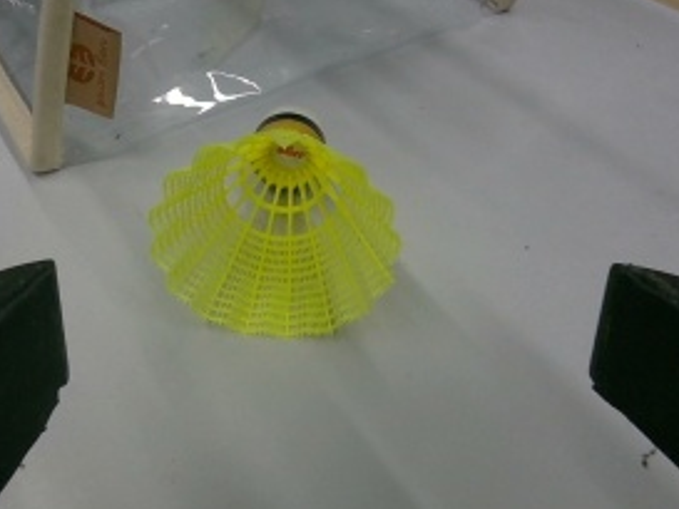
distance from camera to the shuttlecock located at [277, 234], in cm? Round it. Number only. 18
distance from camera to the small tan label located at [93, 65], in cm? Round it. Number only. 17
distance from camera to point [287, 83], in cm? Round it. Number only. 24
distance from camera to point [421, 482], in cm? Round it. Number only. 14
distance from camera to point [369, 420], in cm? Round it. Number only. 15
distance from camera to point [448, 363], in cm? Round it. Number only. 16
